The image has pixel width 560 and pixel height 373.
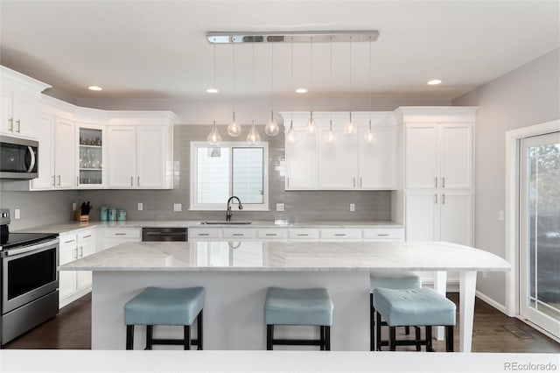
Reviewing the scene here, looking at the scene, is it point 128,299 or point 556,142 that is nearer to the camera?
point 128,299

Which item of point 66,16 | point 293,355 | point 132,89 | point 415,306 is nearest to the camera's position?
point 293,355

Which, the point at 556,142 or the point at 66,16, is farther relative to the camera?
the point at 556,142

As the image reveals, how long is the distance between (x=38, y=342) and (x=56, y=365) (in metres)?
3.10

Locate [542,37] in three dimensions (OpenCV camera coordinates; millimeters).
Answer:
(2224, -1262, 3023)

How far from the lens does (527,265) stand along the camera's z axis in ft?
12.3

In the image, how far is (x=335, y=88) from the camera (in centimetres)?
467

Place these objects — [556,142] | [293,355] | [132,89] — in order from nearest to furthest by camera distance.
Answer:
[293,355]
[556,142]
[132,89]

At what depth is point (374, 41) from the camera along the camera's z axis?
310cm

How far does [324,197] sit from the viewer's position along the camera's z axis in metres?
5.29

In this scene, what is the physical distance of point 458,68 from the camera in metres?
3.86

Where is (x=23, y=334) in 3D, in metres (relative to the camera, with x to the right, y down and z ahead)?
(-2.40, 1.38, 3.33)

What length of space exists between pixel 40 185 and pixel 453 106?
5.35m

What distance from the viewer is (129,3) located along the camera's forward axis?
2490 mm

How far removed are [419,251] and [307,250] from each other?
0.86 metres

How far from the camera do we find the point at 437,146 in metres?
4.65

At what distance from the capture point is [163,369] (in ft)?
2.56

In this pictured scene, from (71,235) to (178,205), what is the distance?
1.53 metres

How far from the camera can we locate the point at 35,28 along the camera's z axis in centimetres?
288

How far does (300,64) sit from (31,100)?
282 centimetres

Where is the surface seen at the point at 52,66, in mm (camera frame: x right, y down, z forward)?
(-2430, -1283, 3811)

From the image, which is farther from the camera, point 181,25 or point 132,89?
point 132,89

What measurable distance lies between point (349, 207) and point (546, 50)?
2.91 meters
